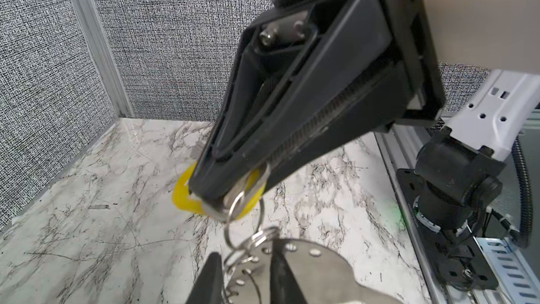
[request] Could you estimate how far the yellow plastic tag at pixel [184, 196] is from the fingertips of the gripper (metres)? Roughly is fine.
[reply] approximately 0.03 meters
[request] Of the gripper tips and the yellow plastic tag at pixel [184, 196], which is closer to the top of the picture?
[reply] the yellow plastic tag at pixel [184, 196]
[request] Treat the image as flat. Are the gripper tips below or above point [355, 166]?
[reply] below
